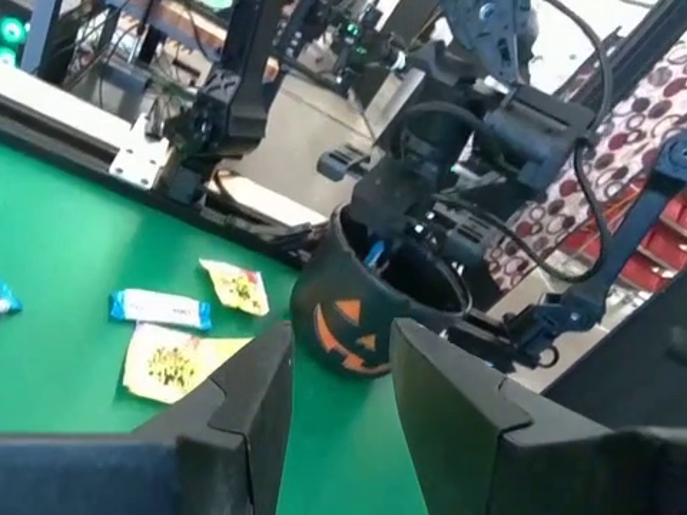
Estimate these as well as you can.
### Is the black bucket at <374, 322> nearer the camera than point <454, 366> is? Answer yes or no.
No.

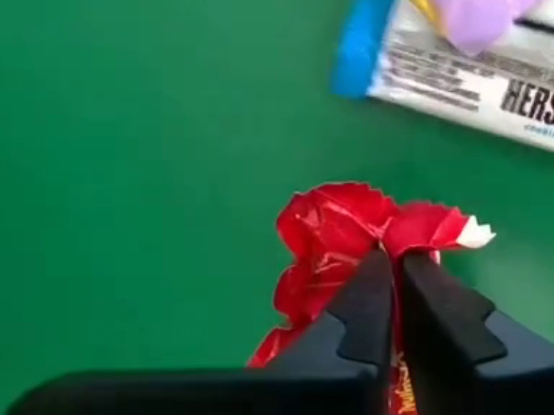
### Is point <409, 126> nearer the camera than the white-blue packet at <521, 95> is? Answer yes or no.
No.

